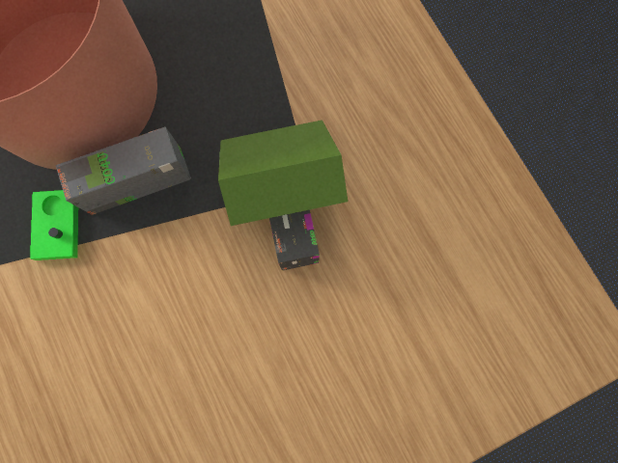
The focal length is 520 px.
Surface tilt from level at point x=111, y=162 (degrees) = 0°
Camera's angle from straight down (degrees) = 11°
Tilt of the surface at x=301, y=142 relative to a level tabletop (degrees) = 50°
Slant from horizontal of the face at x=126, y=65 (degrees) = 89°
